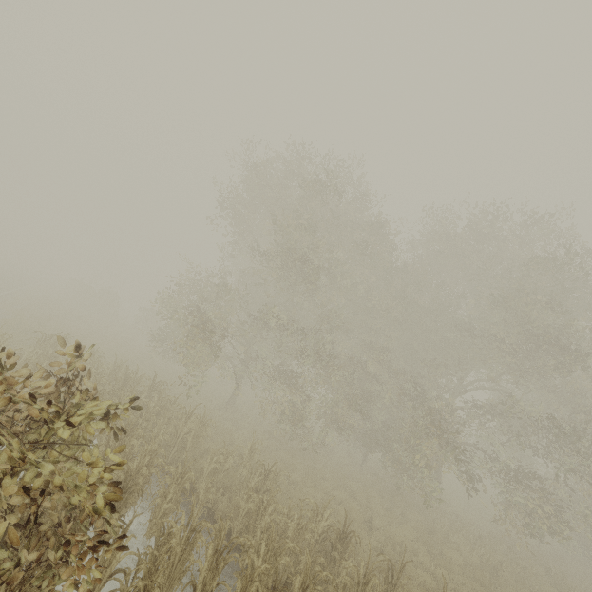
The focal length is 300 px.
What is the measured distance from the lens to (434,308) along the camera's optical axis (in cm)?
1734

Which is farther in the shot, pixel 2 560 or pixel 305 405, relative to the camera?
pixel 305 405

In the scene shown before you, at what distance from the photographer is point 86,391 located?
4189 millimetres

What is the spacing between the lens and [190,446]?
10517mm

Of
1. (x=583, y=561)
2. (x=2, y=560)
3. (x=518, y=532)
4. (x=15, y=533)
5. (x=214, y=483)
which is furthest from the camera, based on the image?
(x=583, y=561)

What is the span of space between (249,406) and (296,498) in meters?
11.1

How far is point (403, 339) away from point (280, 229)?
35.3 ft

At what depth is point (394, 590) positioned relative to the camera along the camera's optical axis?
6874mm

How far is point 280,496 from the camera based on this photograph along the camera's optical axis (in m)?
10.7

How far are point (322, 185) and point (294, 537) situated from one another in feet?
44.8

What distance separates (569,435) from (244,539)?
13992 millimetres

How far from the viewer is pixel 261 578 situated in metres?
5.72

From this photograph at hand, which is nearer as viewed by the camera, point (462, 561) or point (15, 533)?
point (15, 533)

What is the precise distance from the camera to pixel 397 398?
1696 cm

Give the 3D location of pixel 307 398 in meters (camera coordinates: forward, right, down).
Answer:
(16.97, 0.65, 5.70)

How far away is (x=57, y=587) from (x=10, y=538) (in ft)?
12.2

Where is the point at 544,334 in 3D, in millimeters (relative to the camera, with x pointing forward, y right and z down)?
(12381, 10128, 1576)

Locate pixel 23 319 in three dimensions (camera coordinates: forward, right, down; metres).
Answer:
(18.75, -16.80, 1.45)

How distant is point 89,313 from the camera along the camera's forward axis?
34310 mm

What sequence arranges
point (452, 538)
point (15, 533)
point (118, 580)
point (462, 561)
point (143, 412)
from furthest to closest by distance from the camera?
point (452, 538)
point (462, 561)
point (143, 412)
point (118, 580)
point (15, 533)

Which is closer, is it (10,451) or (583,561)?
(10,451)

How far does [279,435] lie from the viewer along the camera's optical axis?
17787 mm
